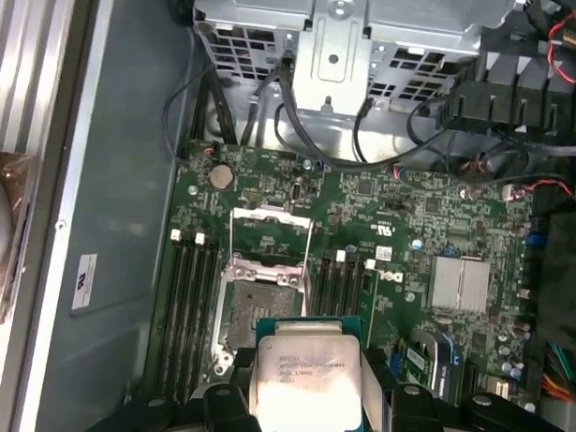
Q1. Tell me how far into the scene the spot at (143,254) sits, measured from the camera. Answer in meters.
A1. Approximately 0.284m.

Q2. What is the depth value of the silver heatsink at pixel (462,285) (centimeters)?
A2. Approximately 30.0cm.

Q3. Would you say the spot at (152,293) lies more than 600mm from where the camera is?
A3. No.

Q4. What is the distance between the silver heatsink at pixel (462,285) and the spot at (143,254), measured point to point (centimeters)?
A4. Approximately 25.4cm.

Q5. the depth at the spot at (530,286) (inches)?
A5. Approximately 11.8in.

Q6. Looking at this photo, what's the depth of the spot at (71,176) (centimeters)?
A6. Approximately 17.1cm.

